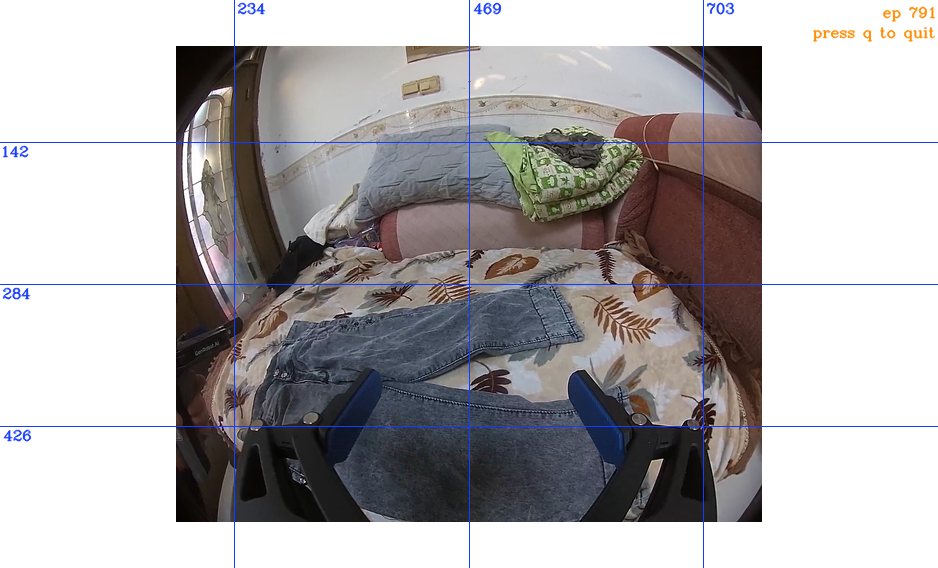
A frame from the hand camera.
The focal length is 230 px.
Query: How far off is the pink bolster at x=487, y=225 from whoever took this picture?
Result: 68.6cm
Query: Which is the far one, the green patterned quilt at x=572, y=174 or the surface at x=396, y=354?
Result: the green patterned quilt at x=572, y=174
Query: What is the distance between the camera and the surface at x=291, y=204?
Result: 94.2cm
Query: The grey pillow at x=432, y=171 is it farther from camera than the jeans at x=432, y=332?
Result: yes
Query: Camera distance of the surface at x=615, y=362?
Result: 30.8cm
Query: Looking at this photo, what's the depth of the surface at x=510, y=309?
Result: 43.6cm
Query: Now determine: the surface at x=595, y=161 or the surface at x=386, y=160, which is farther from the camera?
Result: the surface at x=386, y=160
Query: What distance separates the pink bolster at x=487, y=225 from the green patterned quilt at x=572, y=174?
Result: 31.0cm
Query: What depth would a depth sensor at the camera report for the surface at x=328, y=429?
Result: 6.1cm
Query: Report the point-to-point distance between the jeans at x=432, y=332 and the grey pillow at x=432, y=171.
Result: 53.1cm
